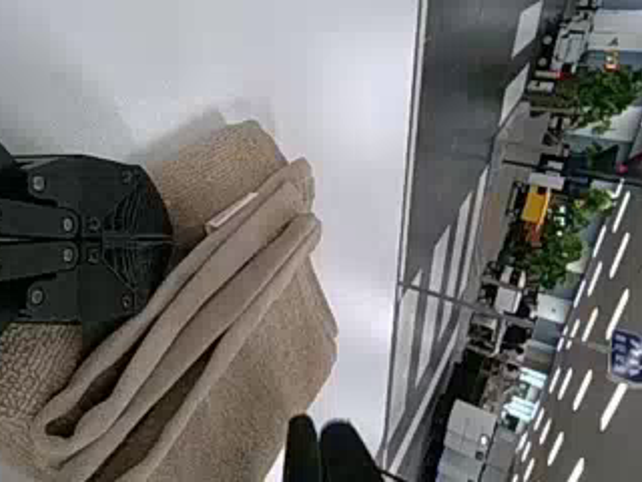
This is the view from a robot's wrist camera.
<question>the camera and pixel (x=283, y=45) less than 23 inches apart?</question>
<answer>Yes.</answer>
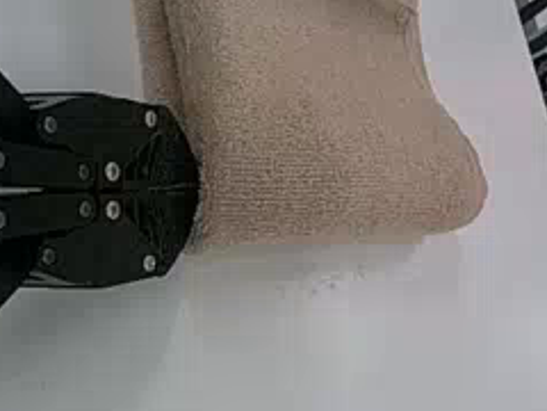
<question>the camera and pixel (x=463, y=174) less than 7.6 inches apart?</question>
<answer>No.</answer>
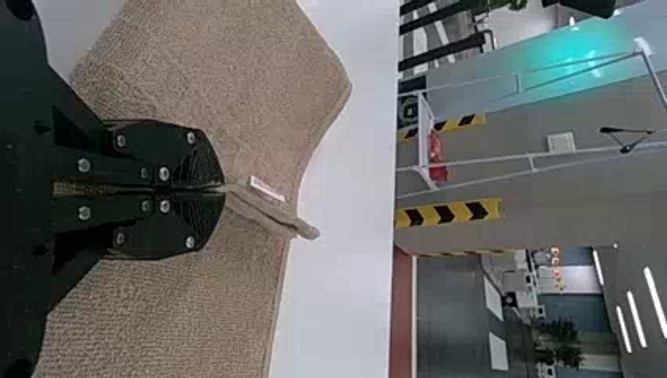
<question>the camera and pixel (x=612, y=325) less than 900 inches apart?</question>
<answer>Yes.</answer>
